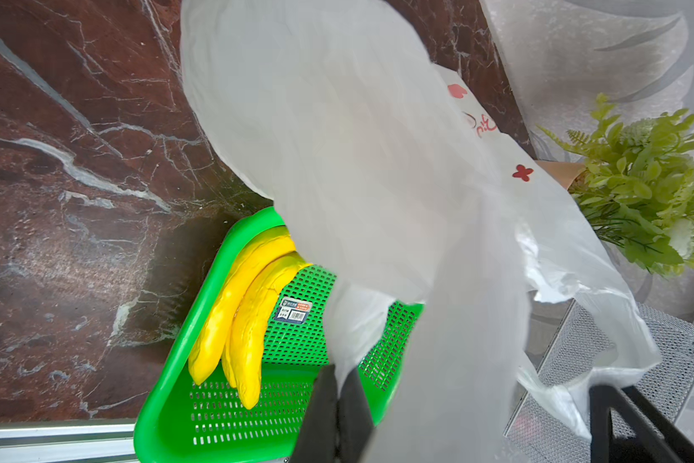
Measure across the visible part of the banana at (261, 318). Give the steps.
True span ≈ 14.7 cm
Edges: (236, 385), (285, 255)
Span in pixels = √((285 - 236)² + (385 - 255)²) = 139 px
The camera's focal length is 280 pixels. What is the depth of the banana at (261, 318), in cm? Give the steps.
Depth = focal length · true span / span in pixels = 280 · 14.7 / 139 = 29.6 cm
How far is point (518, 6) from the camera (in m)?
0.47
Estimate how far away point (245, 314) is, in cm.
29.9
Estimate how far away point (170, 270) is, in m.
0.30
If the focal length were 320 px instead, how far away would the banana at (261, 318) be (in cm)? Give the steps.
Depth = focal length · true span / span in pixels = 320 · 14.7 / 139 = 33.8 cm
